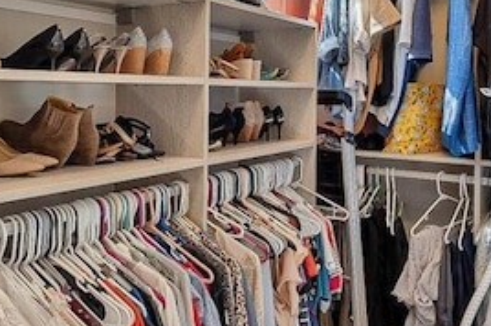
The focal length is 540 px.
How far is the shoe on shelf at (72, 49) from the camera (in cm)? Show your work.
Edges: (79, 28), (79, 71)
Real span ≈ 11.1 cm
Span in pixels = 71 - 28 = 43 px
Distance = focal length × real span / span in pixels = 540 × 11.1 / 43 = 139.4 cm
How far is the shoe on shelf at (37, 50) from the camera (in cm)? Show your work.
Edges: (4, 67), (61, 29)
Real span ≈ 17.2 cm
Span in pixels = √((61 - 4)² + (67 - 29)²) = 69 px
Distance = focal length × real span / span in pixels = 540 × 17.2 / 69 = 134.6 cm
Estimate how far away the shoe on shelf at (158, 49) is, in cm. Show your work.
Edges: (162, 28), (156, 75)
Real span ≈ 14.0 cm
Span in pixels = √((162 - 156)² + (75 - 28)²) = 47 px
Distance = focal length × real span / span in pixels = 540 × 14.0 / 47 = 160.9 cm
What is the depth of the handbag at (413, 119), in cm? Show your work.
Edges: (413, 83), (413, 155)
Real span ≈ 32.4 cm
Span in pixels = 155 - 83 = 72 px
Distance = focal length × real span / span in pixels = 540 × 32.4 / 72 = 243.0 cm
